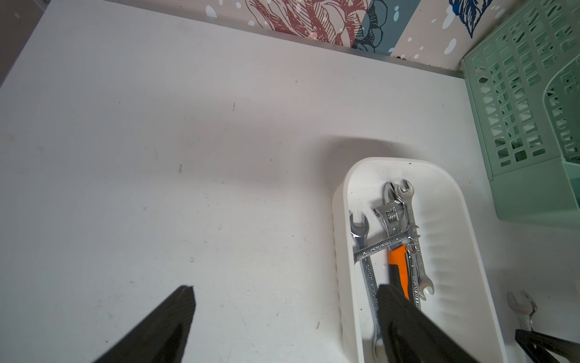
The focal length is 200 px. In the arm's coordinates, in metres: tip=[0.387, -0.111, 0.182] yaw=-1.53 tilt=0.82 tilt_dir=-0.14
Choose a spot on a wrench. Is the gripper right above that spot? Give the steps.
Wrench: pixel (521, 306)
Going straight down, the gripper lands at: (261, 268)
Offset right in the picture: about 0.386 m
Offset up in the picture: about -0.055 m
Picture right, in the arm's axes = (cos(yaw), sin(yaw)) = (cos(-1.53), sin(-1.53)) = (0.041, -0.999)
Picture up, in the arm's axes = (-sin(yaw), cos(yaw)) = (0.999, 0.041)
Move = offset right * picture right + offset up * picture up = 0.386 * (0.041, -0.999) + (-0.055) * (0.999, 0.041) = (-0.039, -0.388) m
New position = tip + move = (0.387, -0.111) + (-0.039, -0.388) = (0.348, -0.499) m
Length of the move = sqrt((-0.039)^2 + (-0.388)^2) = 0.390 m
Lined up (within 0.02 m)? 0.390 >= 0.02, so no
